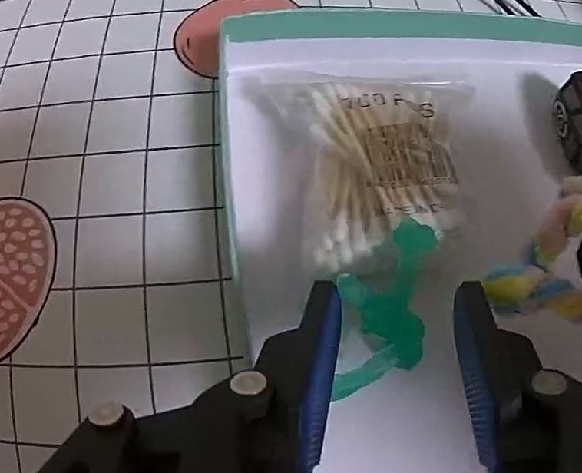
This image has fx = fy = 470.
- Not the pixel distance, the real one: how far is the point at <419, 382> from the point at <72, 170>?
- 155 mm.
- Depth to the point at <419, 382>, please.
- 152 mm.
- Which is farther away in this picture, the point at <166, 425> or the point at <72, 170>?
- The point at <72, 170>.
- I need the actual distance from the point at <166, 425> to the point at <447, 31>, not the on-screen one.
- 198 mm.
- The point at <268, 31> or the point at <346, 251>, farther from camera?
- The point at <268, 31>.
